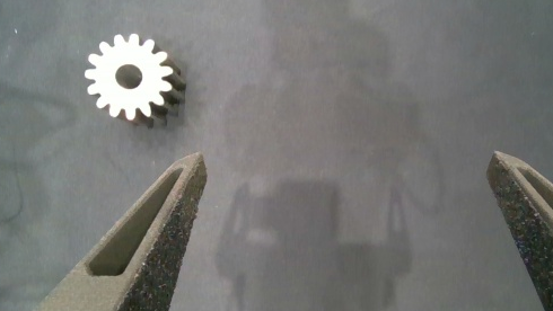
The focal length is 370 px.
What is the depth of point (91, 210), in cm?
24.2
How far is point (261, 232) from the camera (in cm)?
25.1
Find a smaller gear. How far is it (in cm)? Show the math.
Position in the image: (139, 85)
Edges: (102, 108), (162, 52)
Apparent span = √((162 − 102)² + (108 − 52)²) = 82 px
Actual span ≈ 4.9 cm
Depth = focal length × actual span / apparent span = 370 × 4.9 / 82 = 22.1 cm
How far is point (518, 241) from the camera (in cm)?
10.6
